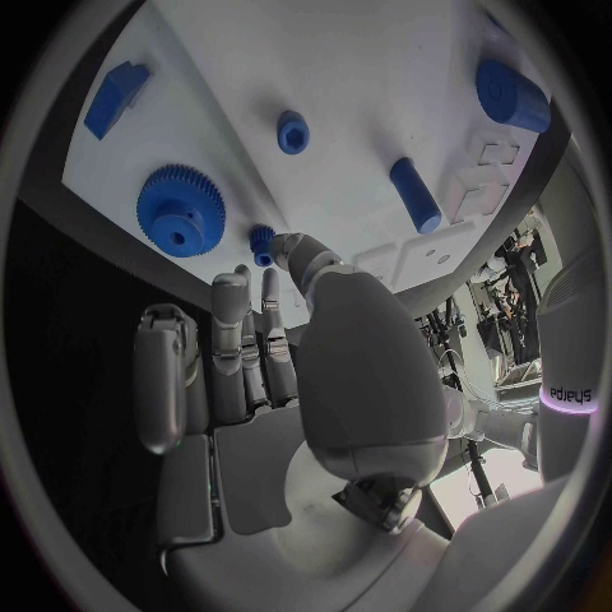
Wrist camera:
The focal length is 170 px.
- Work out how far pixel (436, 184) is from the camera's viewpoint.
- 4.1 in.
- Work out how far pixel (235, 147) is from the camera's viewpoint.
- 2.9 in.
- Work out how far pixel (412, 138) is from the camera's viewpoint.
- 2.6 in.
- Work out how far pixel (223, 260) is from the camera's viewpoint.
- 5.8 in.
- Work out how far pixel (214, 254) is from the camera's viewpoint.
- 5.4 in.
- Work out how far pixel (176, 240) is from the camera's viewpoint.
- 3.6 in.
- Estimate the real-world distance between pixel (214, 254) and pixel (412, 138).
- 6.3 in.
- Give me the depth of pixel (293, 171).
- 3.2 in.
